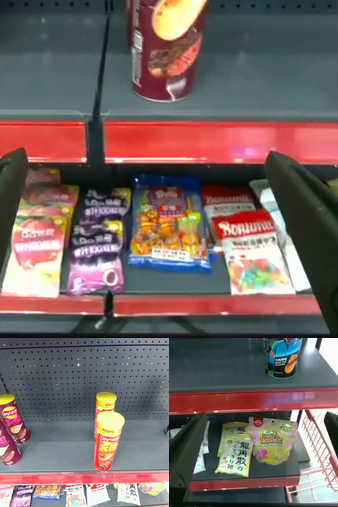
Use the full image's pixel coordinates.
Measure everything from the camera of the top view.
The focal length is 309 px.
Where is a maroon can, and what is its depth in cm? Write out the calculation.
Pixel: (165, 47)
Opposite edges: (131, 51), (199, 51)
Size in pixels = 199 - 131 = 68 px
Real size: about 6.3 cm
Distance from the camera = focal length * real size / size in pixels = 309 * 6.3 / 68 = 28.6 cm
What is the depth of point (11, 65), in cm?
36.6
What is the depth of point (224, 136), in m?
0.287
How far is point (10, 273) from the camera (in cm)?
59.0
